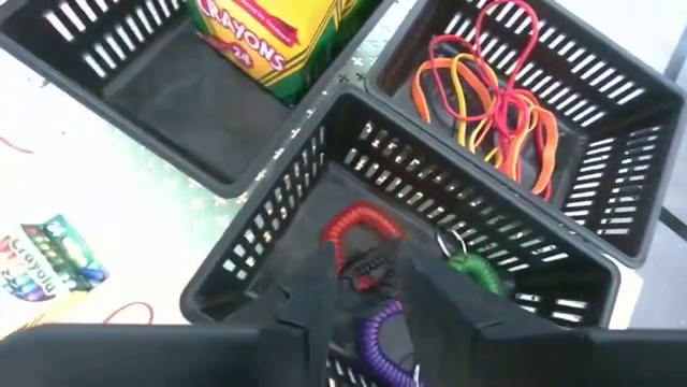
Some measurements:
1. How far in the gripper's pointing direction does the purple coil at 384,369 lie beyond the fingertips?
1.3 in
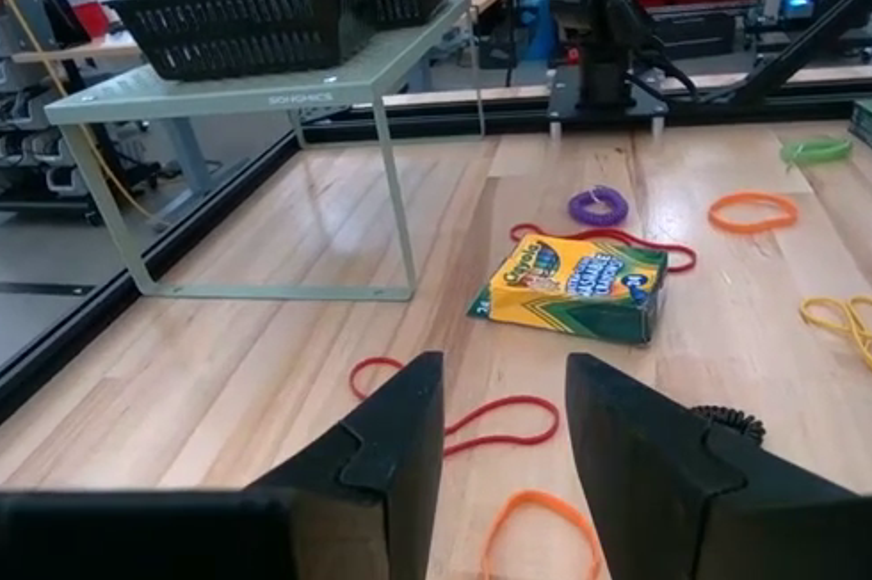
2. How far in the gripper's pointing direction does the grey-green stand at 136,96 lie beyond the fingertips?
11.2 in
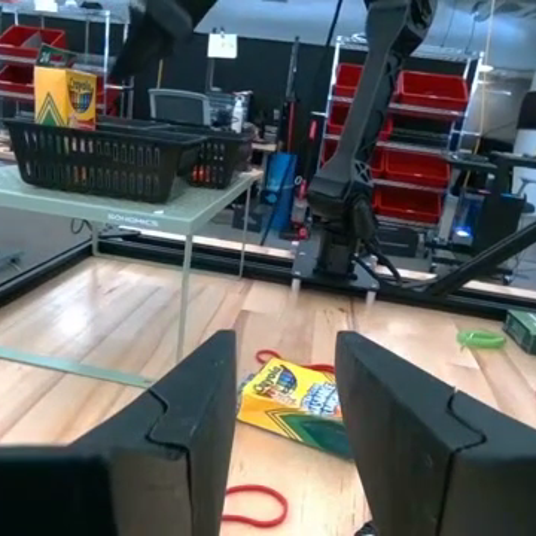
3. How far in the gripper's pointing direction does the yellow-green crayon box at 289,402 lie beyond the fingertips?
8.8 in
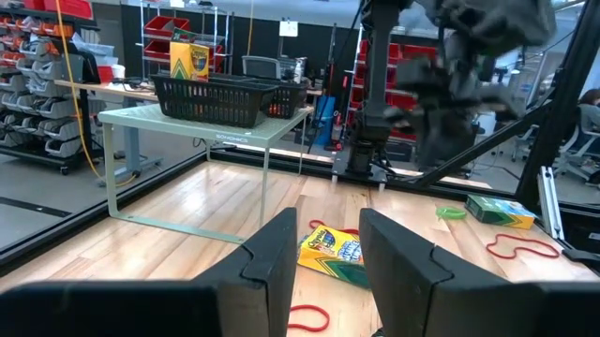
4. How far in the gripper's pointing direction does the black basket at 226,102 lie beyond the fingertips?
11.8 in
